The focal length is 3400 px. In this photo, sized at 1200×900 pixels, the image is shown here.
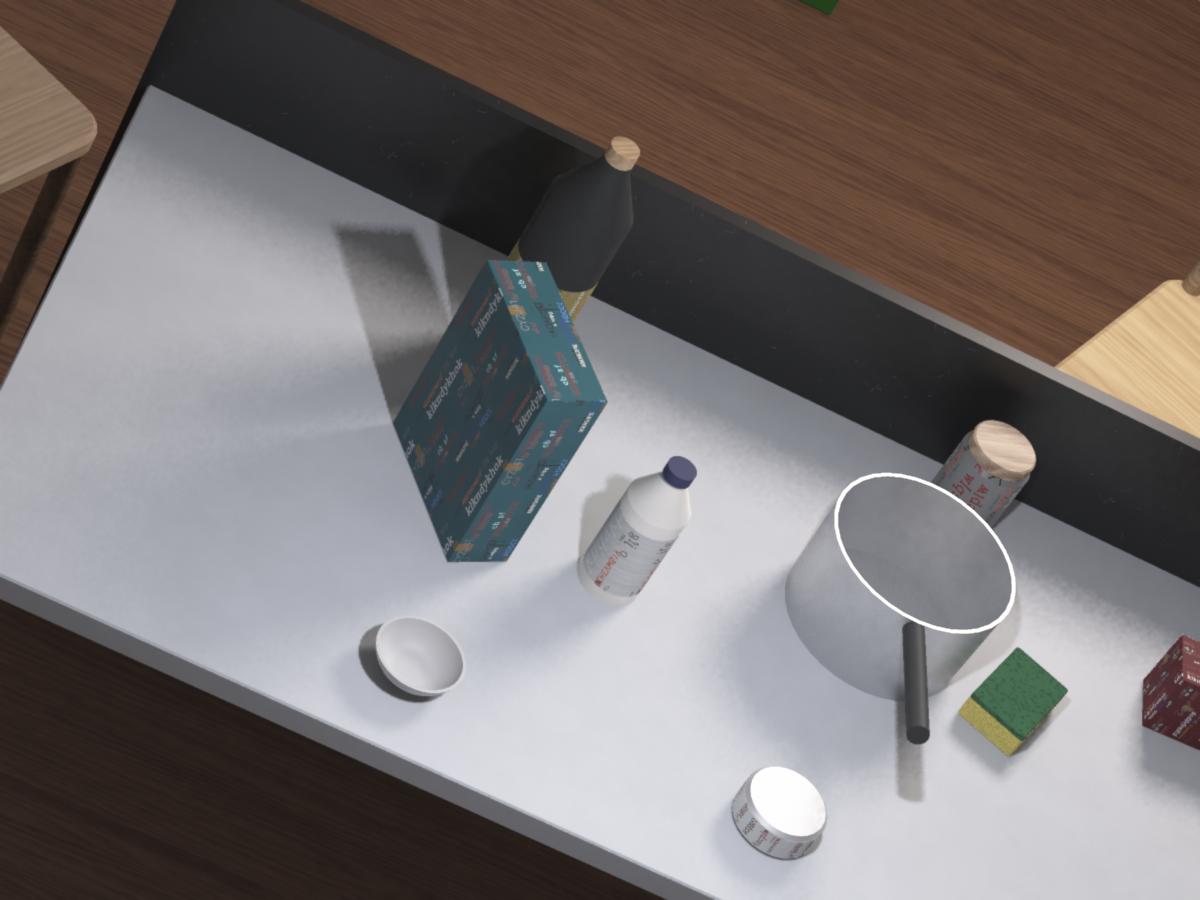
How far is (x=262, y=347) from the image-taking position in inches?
129.84

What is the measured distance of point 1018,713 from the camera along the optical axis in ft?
11.030

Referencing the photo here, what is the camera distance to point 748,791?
10.273 ft

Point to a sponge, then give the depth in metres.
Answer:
(1013,701), 3.371 metres

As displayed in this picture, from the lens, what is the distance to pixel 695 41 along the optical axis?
516.5 centimetres

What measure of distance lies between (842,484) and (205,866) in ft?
2.716

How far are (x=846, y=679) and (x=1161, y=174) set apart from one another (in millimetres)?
2337

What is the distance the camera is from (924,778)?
3.292 metres

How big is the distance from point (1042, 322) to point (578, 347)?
205.8cm

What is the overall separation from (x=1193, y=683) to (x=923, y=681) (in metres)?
0.389

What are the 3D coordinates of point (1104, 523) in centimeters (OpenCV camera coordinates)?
(54.0, 7.9, 363.7)

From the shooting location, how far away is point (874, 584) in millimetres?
3443

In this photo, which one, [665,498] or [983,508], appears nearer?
[665,498]

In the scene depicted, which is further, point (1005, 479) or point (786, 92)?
point (786, 92)

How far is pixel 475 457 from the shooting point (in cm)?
316.7

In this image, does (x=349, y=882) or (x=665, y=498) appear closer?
(x=665, y=498)

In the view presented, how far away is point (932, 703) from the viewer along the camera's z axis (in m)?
3.368

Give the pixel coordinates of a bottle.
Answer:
(638, 534)

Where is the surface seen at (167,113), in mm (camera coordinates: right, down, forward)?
(-441, -343, 3467)
